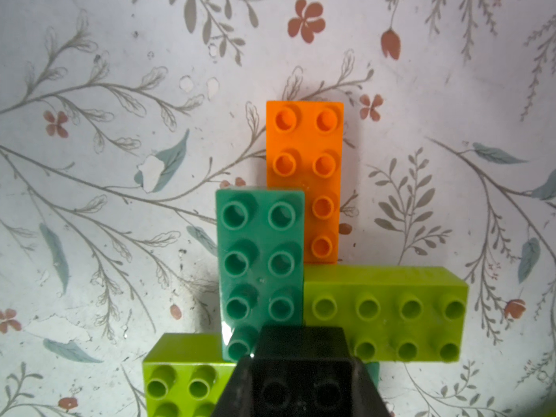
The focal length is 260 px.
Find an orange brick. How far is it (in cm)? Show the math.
Position in the image: (305, 148)
Edges: (266, 182), (340, 183)
Span in the image = √((340 - 266)² + (183 - 182)²) = 74 px
Actual span ≈ 3.0 cm
Distance = focal length · actual span / span in the image = 260 · 3.0 / 74 = 10.5 cm
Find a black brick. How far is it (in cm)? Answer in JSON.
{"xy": [301, 394], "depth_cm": 8.0}
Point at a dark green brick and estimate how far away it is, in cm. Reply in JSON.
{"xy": [259, 262], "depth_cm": 9.4}
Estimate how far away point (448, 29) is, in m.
0.121
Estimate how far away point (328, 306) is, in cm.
9.6
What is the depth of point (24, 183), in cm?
13.0
